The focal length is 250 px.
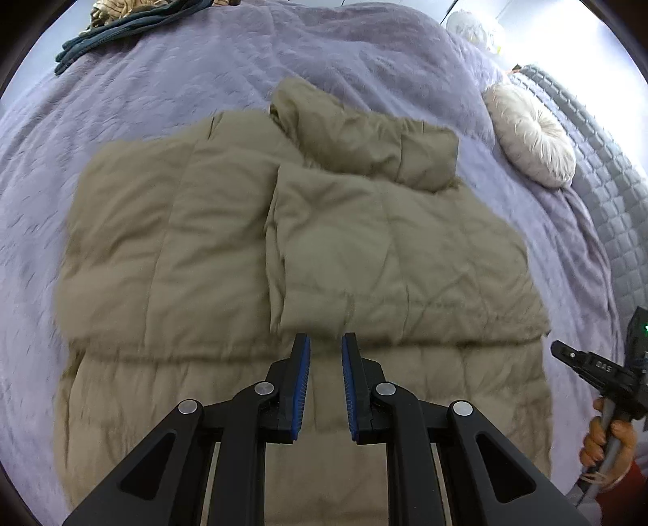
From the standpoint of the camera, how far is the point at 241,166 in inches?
6.82

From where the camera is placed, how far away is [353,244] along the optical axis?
177 millimetres

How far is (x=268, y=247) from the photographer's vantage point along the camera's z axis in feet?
0.537

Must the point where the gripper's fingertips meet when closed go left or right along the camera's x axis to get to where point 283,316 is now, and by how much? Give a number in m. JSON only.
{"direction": "left", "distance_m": 0.023}

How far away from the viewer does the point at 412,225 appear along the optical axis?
20.2 centimetres

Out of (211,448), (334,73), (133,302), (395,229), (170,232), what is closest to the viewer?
(211,448)

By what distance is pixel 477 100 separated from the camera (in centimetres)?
42.9

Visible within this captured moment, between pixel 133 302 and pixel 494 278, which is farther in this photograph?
pixel 494 278

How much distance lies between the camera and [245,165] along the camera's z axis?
0.573ft

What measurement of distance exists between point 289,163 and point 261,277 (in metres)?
0.102

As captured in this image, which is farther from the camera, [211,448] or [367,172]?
[367,172]

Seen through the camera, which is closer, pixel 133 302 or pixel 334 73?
pixel 133 302

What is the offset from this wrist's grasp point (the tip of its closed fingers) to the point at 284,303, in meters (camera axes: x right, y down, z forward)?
(-0.023, -0.019, 0.012)

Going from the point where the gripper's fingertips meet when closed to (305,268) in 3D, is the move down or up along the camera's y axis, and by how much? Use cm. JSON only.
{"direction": "up", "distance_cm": 4.0}

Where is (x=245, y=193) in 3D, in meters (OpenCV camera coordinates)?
(-0.058, -0.060, 0.169)

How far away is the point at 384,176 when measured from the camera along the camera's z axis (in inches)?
9.31

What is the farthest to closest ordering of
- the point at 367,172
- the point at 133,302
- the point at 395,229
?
the point at 367,172 → the point at 395,229 → the point at 133,302

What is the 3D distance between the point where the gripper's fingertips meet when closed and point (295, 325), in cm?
2.1

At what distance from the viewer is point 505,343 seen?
215 mm

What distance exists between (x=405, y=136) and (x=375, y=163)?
0.220 feet

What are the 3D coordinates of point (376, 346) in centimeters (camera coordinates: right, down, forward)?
(3.6, 5.0, 17.3)

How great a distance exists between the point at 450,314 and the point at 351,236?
10.4 cm

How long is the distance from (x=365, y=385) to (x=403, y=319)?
0.104m

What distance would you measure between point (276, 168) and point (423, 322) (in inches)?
6.54

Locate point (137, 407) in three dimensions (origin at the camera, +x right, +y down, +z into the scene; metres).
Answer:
(-0.116, 0.081, 0.107)

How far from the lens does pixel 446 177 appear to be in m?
0.262

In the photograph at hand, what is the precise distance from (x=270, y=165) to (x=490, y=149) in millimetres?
599
